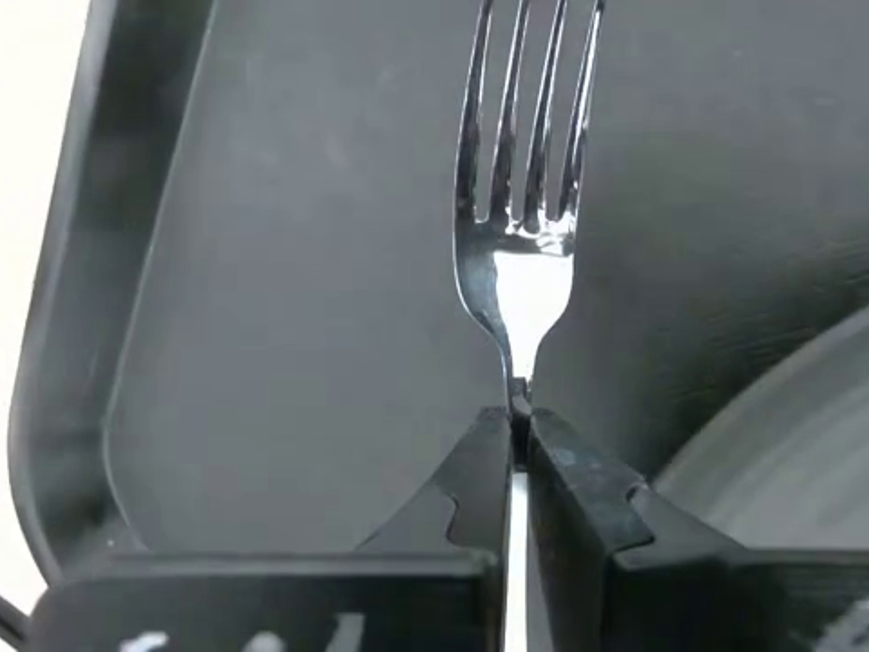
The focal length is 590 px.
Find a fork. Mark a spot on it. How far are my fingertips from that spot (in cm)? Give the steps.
Where the fingertips would meet: at (521, 427), depth ~ 10.9 cm
Fork: at (511, 238), depth ~ 11.2 cm
Ahead = object depth - fingertip depth = 11.2 - 10.9 = 0.3 cm
Right of the fingertips ~ -0.2 cm
Down from the fingertips ~ -3.6 cm
Straight-line distance = sqrt(ahead**2 + right**2 + down**2) = sqrt(0.3**2 + (-0.2)**2 + (-3.6)**2) = 3.6 cm
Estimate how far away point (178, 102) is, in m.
0.170
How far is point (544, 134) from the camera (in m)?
0.118
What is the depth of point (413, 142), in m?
0.151
